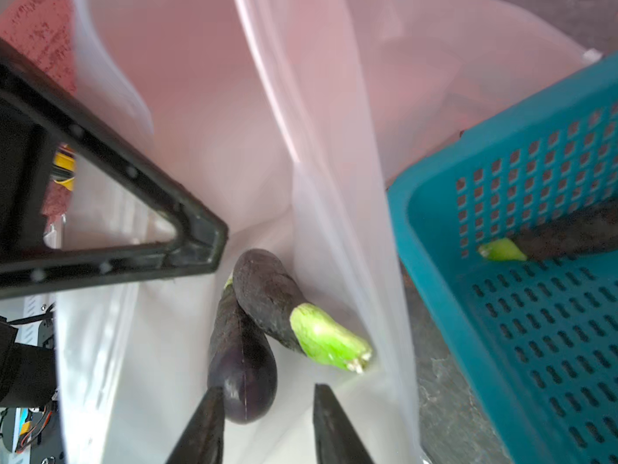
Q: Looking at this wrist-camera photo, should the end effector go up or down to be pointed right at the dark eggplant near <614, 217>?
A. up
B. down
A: A
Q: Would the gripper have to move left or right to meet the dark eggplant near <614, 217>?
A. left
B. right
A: B
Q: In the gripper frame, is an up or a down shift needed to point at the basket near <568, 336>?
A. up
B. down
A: B
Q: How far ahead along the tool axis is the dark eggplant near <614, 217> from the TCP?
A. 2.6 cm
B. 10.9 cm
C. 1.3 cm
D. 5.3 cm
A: B
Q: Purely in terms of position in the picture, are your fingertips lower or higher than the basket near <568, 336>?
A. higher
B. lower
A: B
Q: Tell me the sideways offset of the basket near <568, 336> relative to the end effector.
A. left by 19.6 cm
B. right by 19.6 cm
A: B
